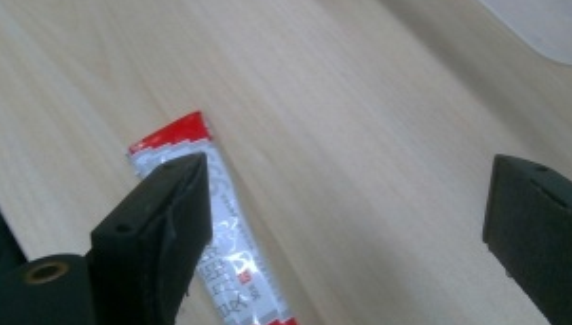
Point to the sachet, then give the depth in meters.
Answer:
(230, 268), 0.139 meters

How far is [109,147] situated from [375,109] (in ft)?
0.355

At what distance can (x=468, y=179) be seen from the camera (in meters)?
0.158

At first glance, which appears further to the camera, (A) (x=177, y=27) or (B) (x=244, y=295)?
(A) (x=177, y=27)

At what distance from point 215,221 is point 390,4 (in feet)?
0.401

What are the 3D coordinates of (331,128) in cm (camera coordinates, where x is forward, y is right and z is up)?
(16.7, 1.9, 1.4)

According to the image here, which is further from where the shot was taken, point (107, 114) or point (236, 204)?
point (107, 114)

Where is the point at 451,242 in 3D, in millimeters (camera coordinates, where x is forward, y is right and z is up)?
(152, 62, -30)

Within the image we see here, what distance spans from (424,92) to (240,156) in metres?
0.081

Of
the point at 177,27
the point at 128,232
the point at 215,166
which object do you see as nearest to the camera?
the point at 128,232

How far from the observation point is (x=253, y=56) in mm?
178

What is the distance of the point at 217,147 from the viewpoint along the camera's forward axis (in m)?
0.165

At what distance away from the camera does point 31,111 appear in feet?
0.574

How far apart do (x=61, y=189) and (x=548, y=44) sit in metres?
0.211

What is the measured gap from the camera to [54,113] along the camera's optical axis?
0.174 meters

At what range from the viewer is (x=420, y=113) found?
0.548ft

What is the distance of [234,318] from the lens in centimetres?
13.2

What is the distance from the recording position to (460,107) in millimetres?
167
